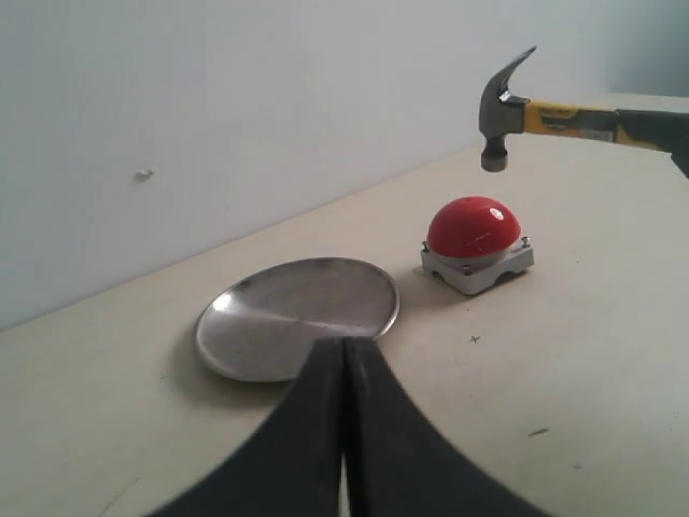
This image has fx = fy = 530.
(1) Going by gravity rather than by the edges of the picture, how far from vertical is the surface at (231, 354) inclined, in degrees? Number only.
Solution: 81
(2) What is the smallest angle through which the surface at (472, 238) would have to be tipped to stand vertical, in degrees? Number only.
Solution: 35
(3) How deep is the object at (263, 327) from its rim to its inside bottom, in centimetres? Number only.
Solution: 1.1
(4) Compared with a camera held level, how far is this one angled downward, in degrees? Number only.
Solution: 27
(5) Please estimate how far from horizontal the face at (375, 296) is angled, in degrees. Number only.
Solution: 12
